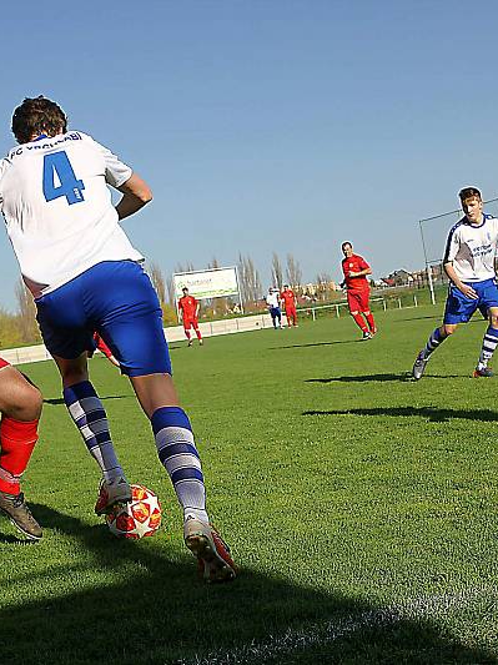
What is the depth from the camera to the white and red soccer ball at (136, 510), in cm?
464.1
